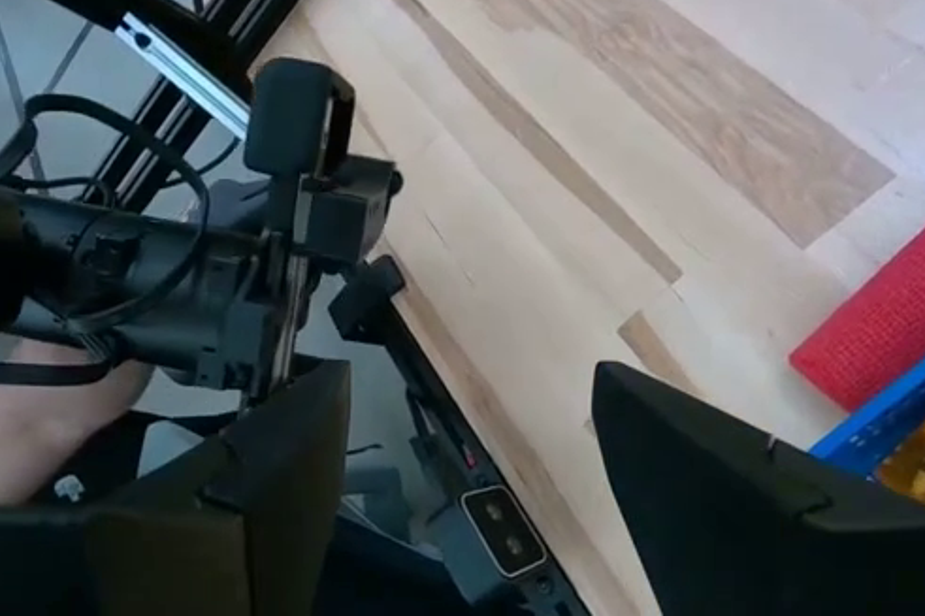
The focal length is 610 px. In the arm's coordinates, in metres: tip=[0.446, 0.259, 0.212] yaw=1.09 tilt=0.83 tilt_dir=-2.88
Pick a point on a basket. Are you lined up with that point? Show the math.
Basket: at (869, 436)
Going straight down, the gripper lands at: (719, 408)
Error right in the picture ≈ 0.057 m
Error up in the picture ≈ -0.011 m
Picture right, in the arm's axes = (cos(yaw), sin(yaw)) = (cos(1.09), sin(1.09)) = (0.462, 0.887)
Picture up, in the arm's axes = (-sin(yaw), cos(yaw)) = (-0.887, 0.462)
Move = error right * picture right + error up * picture up = 0.057 * (0.462, 0.887) + (-0.011) * (-0.887, 0.462) = (0.036, 0.045) m
Target = tip + move = (0.446, 0.259) + (0.036, 0.045) = (0.482, 0.304) m
Distance to move = sqrt(0.036^2 + 0.045^2) = 0.058 m
Lined up (within 0.02 m)? 0.058 >= 0.02, so no
